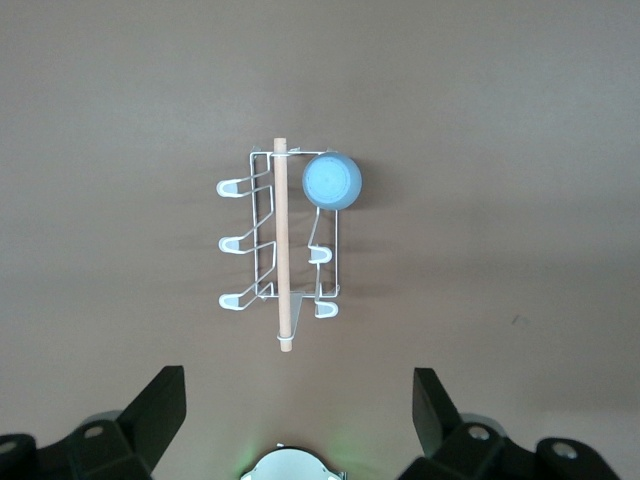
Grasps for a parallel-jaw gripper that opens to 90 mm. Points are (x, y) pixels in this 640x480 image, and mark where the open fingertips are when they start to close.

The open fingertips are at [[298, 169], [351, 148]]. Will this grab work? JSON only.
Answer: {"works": false, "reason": "blocked"}

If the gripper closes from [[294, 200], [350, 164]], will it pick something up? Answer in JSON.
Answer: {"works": false, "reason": "blocked"}

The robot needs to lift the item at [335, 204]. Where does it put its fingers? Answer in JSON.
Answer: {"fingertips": [[327, 145], [340, 215]]}

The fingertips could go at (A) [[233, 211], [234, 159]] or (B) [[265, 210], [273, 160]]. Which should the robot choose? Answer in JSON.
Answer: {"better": "A", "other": "misses"}

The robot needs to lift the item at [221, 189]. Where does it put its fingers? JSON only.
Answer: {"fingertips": [[234, 169], [235, 202]]}

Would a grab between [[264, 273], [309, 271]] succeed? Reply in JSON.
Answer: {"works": true}

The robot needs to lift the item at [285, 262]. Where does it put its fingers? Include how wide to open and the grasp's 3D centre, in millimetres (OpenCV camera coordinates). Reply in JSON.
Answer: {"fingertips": [[271, 245], [299, 245]], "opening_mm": 34, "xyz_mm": [-45, 1, 471]}

